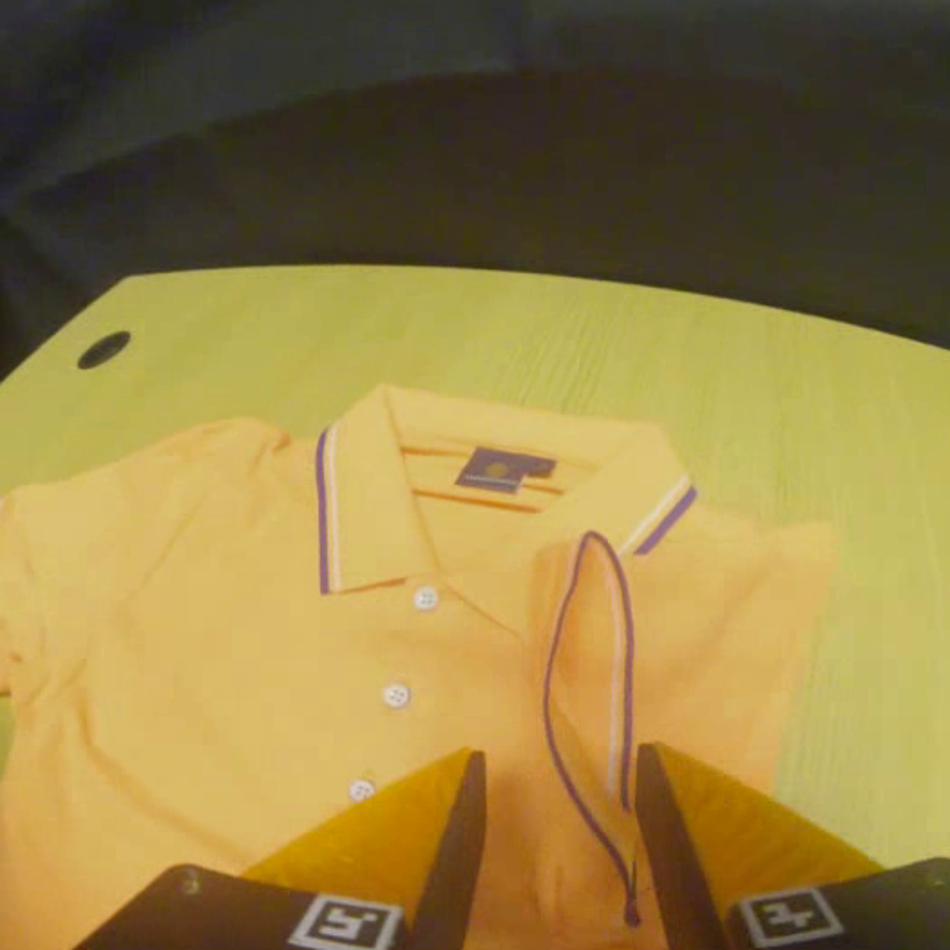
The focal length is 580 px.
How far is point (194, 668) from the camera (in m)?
0.19
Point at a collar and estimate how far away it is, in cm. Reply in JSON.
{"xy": [634, 496], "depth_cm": 25.3}
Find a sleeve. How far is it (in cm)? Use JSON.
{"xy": [80, 538], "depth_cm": 22.7}
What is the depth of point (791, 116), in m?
0.27
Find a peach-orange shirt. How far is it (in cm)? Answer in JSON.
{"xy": [288, 614], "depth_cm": 20.7}
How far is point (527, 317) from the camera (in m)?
0.37
